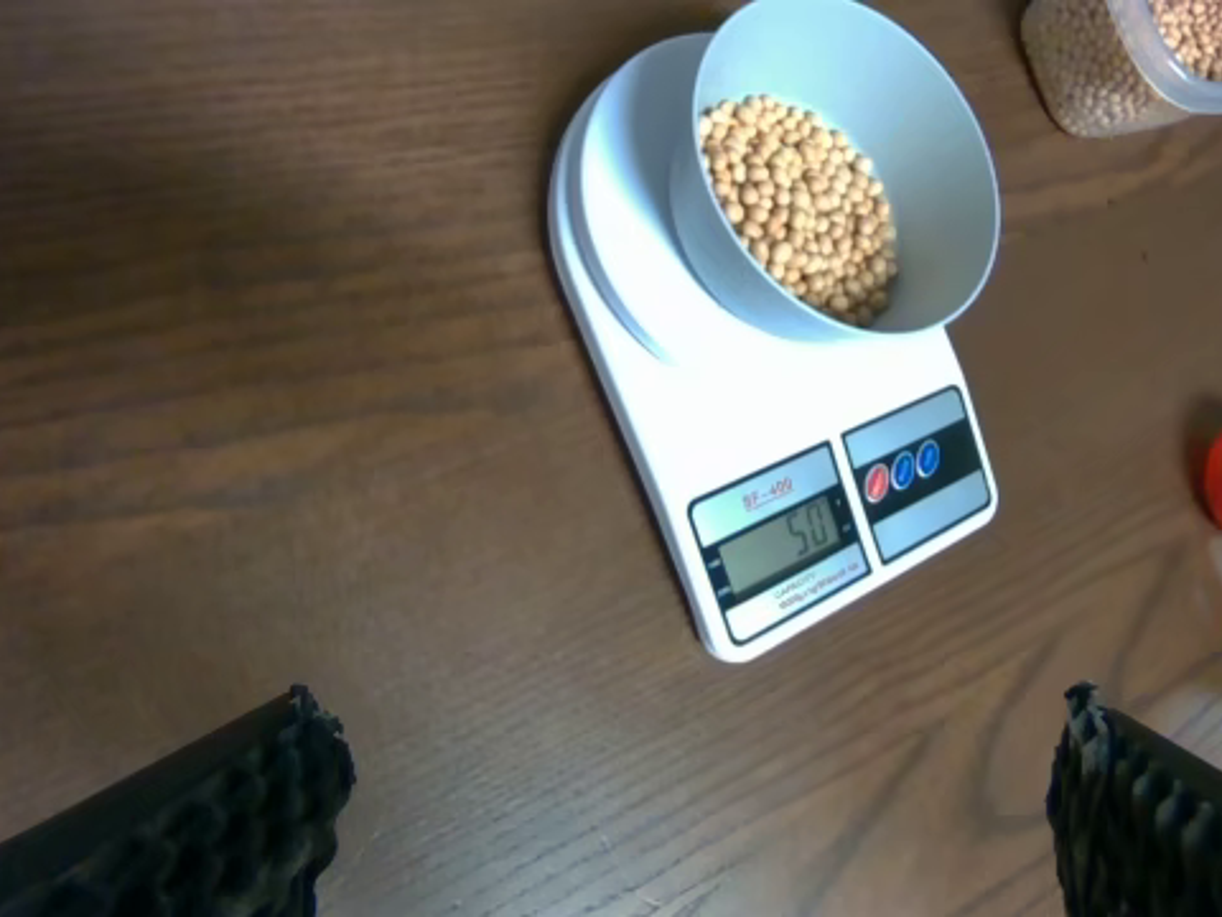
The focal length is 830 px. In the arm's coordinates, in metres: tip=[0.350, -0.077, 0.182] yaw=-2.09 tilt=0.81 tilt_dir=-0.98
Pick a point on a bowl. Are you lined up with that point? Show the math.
Bowl: pixel (815, 52)
Going straight down, the gripper lands at: (439, 695)
Gap right in the image ≈ 0.099 m
Gap up in the image ≈ 0.225 m
Image right, in the arm's axes = (cos(yaw), sin(yaw)) = (cos(-2.09), sin(-2.09)) = (-0.496, -0.868)
Image up, in the arm's axes = (-sin(yaw), cos(yaw)) = (0.868, -0.496)
Move = gap right · image right + gap up · image up = 0.099 · (-0.496, -0.868) + 0.225 · (0.868, -0.496) = (0.146, -0.198) m
New position = tip + move = (0.350, -0.077) + (0.146, -0.198) = (0.496, -0.275) m
Length of the move = √(0.146² + (-0.198)²) = 0.246 m
Lined up (within 0.02 m)? 0.246 ≥ 0.02, so no
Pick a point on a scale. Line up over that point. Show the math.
Scale: pixel (805, 444)
Going straight down, the gripper lands at: (439, 695)
Gap right in the image ≈ 0.123 m
Gap up in the image ≈ 0.093 m
Image right, in the arm's axes = (cos(yaw), sin(yaw)) = (cos(-2.09), sin(-2.09)) = (-0.496, -0.868)
Image up, in the arm's axes = (-sin(yaw), cos(yaw)) = (0.868, -0.496)
Move = gap right · image right + gap up · image up = 0.123 · (-0.496, -0.868) + 0.093 · (0.868, -0.496) = (0.020, -0.153) m
New position = tip + move = (0.350, -0.077) + (0.020, -0.153) = (0.370, -0.230) m
Length of the move = √(0.020² + (-0.153)²) = 0.154 m
Lined up before the move (within 0.02 m)? 0.154 ≥ 0.02, so no
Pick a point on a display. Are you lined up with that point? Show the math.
Display: pixel (793, 536)
Going straight down, the gripper lands at: (439, 695)
Gap right in the image ≈ 0.120 m
Gap up in the image ≈ 0.058 m
Image right, in the arm's axes = (cos(yaw), sin(yaw)) = (cos(-2.09), sin(-2.09)) = (-0.496, -0.868)
Image up, in the arm's axes = (-sin(yaw), cos(yaw)) = (0.868, -0.496)
Move = gap right · image right + gap up · image up = 0.120 · (-0.496, -0.868) + 0.058 · (0.868, -0.496) = (-0.009, -0.133) m
New position = tip + move = (0.350, -0.077) + (-0.009, -0.133) = (0.341, -0.210) m
Length of the move = √((-0.009)² + (-0.133)²) = 0.133 m
Lined up (within 0.02 m)? 0.133 ≥ 0.02, so no
